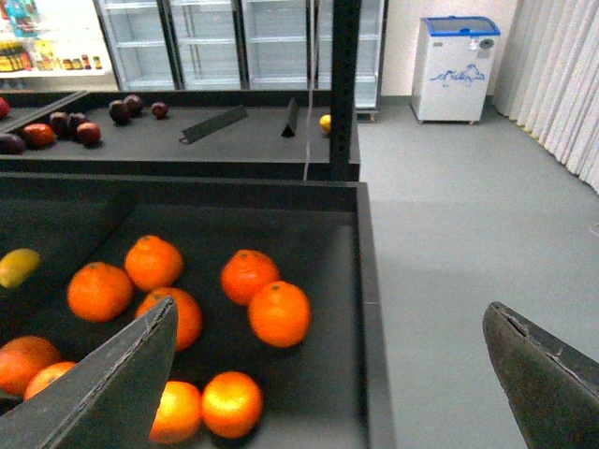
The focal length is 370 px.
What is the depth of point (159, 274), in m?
0.640
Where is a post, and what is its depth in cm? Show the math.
Pixel: (344, 83)
Opposite edges: (330, 90), (353, 90)
Apparent size = 353 − 330 = 23 px
Real size ≈ 5.1 cm
Depth = focal length × real size / apparent size = 370 × 5.1 / 23 = 82.0 cm
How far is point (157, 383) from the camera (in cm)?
8.8
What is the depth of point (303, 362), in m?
0.545
